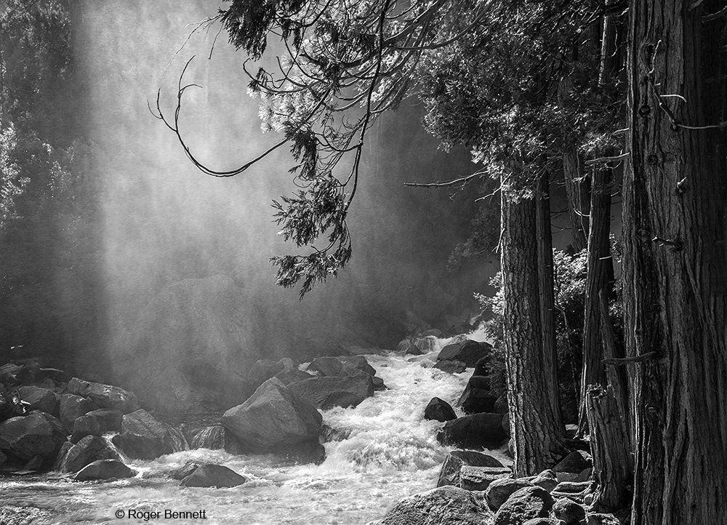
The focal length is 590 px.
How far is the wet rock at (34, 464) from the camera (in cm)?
1038.3
